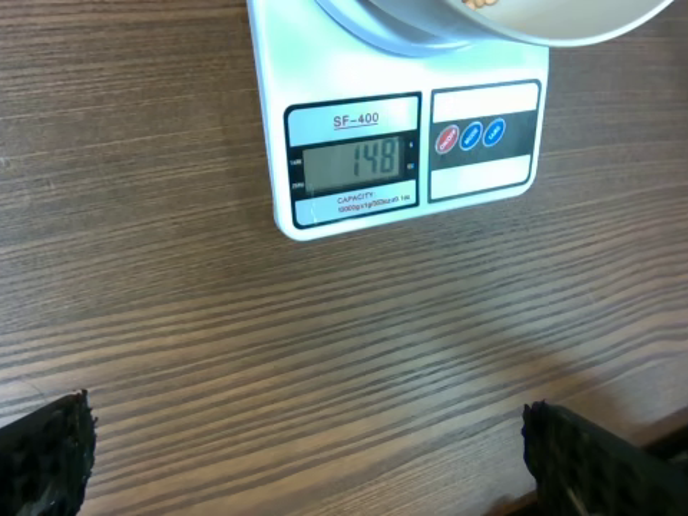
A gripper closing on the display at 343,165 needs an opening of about 19 mm.
